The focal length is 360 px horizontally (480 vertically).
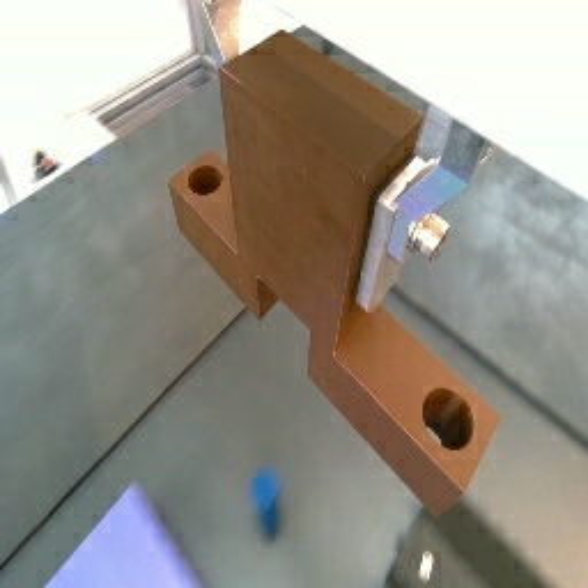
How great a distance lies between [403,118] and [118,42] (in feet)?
2.749

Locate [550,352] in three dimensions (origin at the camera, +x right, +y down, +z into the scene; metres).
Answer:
(0.296, 0.047, 0.401)

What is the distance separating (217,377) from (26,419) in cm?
19.2

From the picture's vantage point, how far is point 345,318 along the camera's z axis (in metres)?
0.149

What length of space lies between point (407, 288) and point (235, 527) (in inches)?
12.04

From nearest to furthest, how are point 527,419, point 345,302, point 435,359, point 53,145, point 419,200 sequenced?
1. point 419,200
2. point 345,302
3. point 435,359
4. point 527,419
5. point 53,145

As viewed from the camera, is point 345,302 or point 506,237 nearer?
point 345,302

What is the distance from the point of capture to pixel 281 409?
0.416 meters

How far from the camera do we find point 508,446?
389mm

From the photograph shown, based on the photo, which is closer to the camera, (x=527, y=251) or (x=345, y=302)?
(x=345, y=302)

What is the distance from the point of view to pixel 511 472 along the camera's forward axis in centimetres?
37.6

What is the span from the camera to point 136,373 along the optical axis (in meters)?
0.403

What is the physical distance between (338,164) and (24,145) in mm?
568

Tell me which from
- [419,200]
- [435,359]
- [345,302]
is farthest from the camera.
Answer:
[435,359]

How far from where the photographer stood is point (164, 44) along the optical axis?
835 mm

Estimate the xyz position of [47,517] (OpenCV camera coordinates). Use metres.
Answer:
(-0.243, 0.168, 0.360)

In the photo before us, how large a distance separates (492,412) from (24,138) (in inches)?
24.81

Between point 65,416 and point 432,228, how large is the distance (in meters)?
0.388

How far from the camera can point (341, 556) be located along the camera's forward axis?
0.341m

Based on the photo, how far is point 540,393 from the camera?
0.404 meters

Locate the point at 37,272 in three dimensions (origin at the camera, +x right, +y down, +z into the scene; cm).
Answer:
(-24.7, -1.8, 35.3)

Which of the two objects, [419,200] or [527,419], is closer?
[419,200]

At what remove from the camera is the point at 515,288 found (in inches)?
16.51
